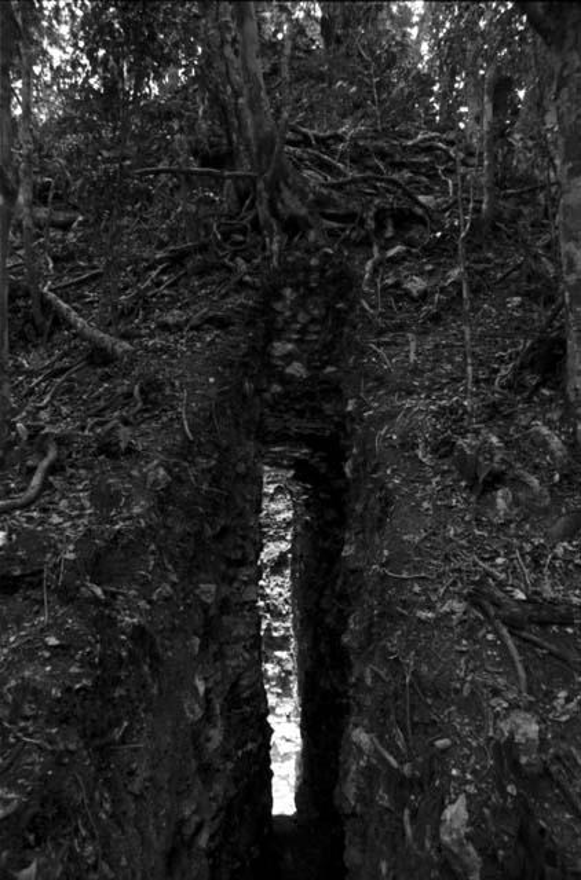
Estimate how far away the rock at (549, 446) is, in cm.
447.3
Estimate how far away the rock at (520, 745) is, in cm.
308.6
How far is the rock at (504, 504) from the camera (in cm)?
430.9
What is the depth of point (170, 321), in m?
7.078
